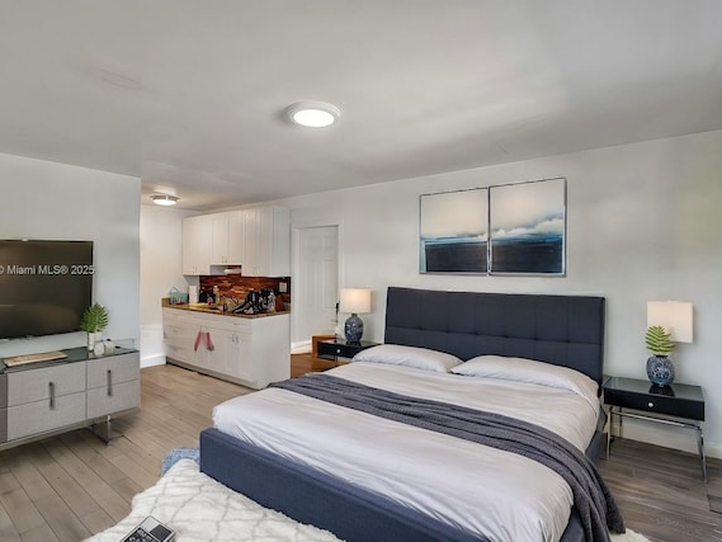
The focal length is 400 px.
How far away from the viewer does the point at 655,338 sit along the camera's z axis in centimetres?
296

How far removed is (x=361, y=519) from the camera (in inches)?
66.0

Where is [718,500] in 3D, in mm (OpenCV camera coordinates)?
(2156, 1388, 2486)

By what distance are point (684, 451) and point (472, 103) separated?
300cm

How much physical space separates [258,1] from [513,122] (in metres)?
1.87

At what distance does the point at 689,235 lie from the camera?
3.02m

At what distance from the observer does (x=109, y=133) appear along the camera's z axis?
2.71 m

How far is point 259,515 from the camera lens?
6.10 feet

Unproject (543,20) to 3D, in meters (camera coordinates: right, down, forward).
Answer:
(0.71, -0.98, 1.58)

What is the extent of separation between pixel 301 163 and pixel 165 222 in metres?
3.42

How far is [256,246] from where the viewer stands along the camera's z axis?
5.23 metres

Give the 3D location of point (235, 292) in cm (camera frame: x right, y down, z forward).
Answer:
(-194, 33, 599)

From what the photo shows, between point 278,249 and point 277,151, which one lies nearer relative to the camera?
point 277,151

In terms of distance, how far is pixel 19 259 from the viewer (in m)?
3.14

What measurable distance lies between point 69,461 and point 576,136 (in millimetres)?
4522

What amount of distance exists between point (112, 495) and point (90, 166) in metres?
2.84

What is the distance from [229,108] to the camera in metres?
2.33

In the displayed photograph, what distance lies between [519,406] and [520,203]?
191cm

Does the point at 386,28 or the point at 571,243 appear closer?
the point at 386,28

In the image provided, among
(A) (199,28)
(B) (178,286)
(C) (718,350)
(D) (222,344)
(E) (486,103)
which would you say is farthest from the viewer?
(B) (178,286)

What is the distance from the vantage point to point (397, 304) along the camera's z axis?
4.15m

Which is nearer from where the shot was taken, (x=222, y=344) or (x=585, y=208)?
(x=585, y=208)

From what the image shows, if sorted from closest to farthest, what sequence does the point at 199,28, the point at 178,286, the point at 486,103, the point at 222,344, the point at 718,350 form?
1. the point at 199,28
2. the point at 486,103
3. the point at 718,350
4. the point at 222,344
5. the point at 178,286
